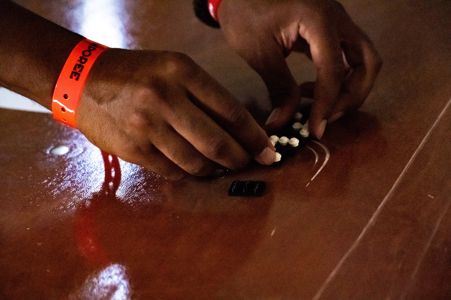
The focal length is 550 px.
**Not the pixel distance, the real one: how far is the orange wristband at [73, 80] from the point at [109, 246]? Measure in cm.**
Going straight from the orange wristband at [73, 80] to the point at [109, 246] covers 13.0 cm.

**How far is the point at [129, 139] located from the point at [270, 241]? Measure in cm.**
Measured in 3D, the distance from the point at [129, 139] to the point at [270, 241] is 12.9 cm.

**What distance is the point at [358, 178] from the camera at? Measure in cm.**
The point at [358, 178] lies at roughly 41.4 cm from the camera.

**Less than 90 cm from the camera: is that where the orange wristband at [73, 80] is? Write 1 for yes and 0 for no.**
1

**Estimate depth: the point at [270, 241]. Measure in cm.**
The camera depth at the point at [270, 241] is 37.6 cm.

